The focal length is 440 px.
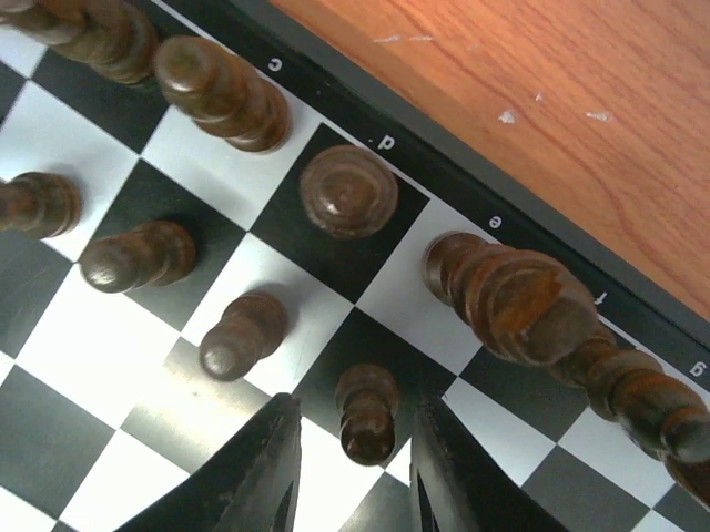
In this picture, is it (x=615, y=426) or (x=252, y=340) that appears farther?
(x=615, y=426)

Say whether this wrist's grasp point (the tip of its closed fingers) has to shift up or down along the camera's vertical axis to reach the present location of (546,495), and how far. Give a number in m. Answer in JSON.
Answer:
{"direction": "down", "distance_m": 0.027}

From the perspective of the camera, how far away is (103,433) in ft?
0.37

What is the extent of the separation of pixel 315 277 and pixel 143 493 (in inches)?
2.96

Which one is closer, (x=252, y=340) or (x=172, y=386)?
(x=252, y=340)

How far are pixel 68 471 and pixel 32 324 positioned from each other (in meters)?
0.04

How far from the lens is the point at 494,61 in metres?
0.11

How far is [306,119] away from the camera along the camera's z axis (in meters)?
0.10

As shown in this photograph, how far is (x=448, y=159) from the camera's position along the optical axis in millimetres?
102

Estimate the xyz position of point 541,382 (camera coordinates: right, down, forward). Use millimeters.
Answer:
(47, 30, 108)

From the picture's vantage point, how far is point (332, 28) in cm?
11.4

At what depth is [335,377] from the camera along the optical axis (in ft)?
0.36

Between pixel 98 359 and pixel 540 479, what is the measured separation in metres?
0.12

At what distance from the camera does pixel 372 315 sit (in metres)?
0.11

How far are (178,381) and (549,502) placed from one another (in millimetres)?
102

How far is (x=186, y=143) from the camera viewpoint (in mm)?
103

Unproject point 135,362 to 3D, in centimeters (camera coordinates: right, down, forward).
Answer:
(-5.6, 2.5, 11.0)

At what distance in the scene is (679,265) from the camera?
12.0 centimetres

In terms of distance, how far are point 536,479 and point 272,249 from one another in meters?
0.09

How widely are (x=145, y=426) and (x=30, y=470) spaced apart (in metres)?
0.04

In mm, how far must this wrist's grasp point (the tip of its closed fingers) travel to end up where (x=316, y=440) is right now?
23

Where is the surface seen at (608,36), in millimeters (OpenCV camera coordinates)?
(66, -60, 113)

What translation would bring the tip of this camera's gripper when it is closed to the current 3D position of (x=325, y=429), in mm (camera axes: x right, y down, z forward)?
(-9, 8, 16)

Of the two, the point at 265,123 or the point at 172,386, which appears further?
the point at 172,386

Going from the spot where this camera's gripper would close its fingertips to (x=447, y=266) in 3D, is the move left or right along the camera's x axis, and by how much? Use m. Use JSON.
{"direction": "right", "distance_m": 0.017}
